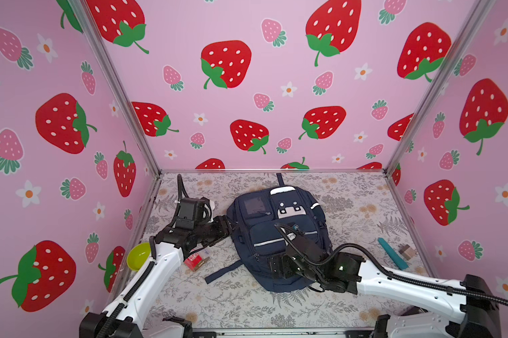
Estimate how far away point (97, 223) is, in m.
0.833
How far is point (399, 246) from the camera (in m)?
0.966
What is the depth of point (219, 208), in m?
1.098
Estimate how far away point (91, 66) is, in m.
0.804
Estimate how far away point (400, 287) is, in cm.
47.1
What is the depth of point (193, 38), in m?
0.826
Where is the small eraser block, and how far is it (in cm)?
(408, 252), 93.4 cm
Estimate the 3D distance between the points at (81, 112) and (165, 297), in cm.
66.0
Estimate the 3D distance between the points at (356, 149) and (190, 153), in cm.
81.4
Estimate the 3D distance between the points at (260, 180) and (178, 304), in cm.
64.7
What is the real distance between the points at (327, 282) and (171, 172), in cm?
97.5
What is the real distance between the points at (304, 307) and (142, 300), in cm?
56.5
